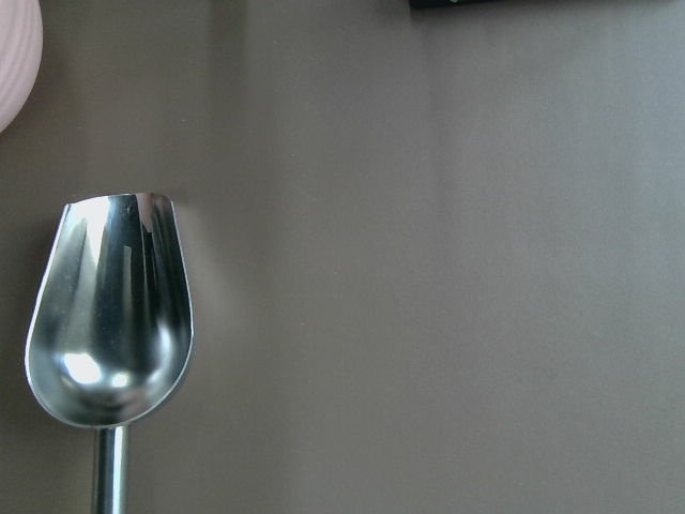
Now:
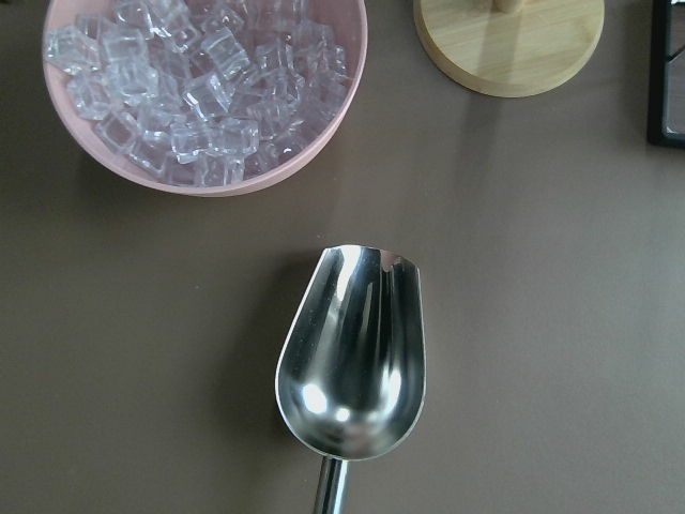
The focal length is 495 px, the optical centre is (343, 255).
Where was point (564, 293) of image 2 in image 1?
[351, 193]
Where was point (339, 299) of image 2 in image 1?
[95, 258]
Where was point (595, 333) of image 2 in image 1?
[392, 227]
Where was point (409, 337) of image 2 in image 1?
[176, 279]
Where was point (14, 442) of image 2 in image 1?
out of view
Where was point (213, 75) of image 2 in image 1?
out of view
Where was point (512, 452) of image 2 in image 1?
[327, 375]
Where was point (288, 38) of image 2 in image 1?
out of view
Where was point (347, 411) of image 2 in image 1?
[125, 375]
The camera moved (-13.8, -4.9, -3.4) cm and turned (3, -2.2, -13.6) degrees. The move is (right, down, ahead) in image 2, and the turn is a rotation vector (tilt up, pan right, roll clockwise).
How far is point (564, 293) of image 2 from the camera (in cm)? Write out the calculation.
Match in image 1: (351, 193)
Lens distortion: small
With the camera's turn undone = (351, 193) rotated by (-3, 2.2, 13.6) degrees = (381, 225)
Parallax in x = 381 − 564 = -183 px
Pixels from centre = 381 − 343 = 38 px
Depth = (focal length × move right − pixels from centre × move ahead) ÷ parallax = (495 × (-13.8) − 38 × (-3.4)) ÷ (-183) = (-6831 − (-129.2)) ÷ (-183) = -6701.8 ÷ (-183) = 36.6 cm
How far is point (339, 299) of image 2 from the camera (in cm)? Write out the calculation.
Match in image 1: (95, 258)
Lens distortion: small
With the camera's turn undone = (95, 258) rotated by (-3, 2.2, 13.6) degrees = (122, 228)
Parallax in x = 122 − 339 = -217 px
Pixels from centre = 122 − 343 = -221 px
Depth = (focal length × move right − pixels from centre × move ahead) ÷ parallax = (495 × (-13.8) − (-221) × (-3.4)) ÷ (-217) = (-6831 − 751.4) ÷ (-217) = -7582.4 ÷ (-217) = 34.9 cm
